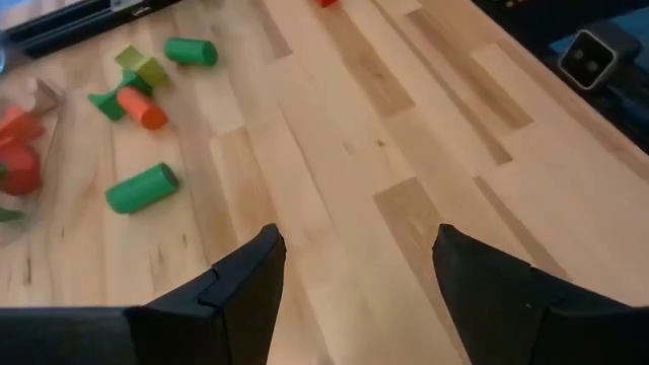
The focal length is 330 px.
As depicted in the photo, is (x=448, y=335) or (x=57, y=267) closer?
(x=448, y=335)

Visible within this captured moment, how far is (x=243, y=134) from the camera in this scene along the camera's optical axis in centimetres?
36.6

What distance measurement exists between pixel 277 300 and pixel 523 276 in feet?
0.21

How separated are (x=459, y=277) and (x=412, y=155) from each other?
0.24 meters

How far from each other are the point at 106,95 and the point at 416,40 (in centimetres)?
37.6

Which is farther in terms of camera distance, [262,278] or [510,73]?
[510,73]

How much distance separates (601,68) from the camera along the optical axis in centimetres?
28.8

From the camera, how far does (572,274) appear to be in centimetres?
25.0

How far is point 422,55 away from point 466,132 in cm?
11.6

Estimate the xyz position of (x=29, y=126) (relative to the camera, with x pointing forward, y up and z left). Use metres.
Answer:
(0.404, 0.074, 0.370)

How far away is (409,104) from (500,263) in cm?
29.5

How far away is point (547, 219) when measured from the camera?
272 mm

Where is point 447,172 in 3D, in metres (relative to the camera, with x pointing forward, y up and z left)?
(0.306, 0.012, -0.112)

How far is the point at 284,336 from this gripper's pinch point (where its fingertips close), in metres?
0.19

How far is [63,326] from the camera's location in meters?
0.04

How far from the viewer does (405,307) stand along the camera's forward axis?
25.9cm

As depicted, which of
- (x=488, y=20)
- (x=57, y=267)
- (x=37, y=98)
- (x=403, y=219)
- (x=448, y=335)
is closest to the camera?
(x=448, y=335)

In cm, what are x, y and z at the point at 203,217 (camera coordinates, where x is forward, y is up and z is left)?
(32.5, -3.1, 12.3)

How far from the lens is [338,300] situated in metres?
0.27

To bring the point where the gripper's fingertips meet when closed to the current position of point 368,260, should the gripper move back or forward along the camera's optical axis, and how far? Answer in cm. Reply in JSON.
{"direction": "forward", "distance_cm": 17.1}

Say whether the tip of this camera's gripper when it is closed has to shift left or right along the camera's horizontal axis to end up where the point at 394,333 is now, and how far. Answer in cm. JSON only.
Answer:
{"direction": "right", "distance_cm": 4.2}

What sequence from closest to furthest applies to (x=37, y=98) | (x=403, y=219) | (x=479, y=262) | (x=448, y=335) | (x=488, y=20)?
(x=479, y=262) < (x=448, y=335) < (x=403, y=219) < (x=488, y=20) < (x=37, y=98)

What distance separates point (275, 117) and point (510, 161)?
0.24 m

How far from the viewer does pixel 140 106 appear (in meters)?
0.37

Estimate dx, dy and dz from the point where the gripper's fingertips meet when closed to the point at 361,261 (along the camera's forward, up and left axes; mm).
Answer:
(172, -45, -19)

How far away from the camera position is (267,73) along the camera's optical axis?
1.328ft
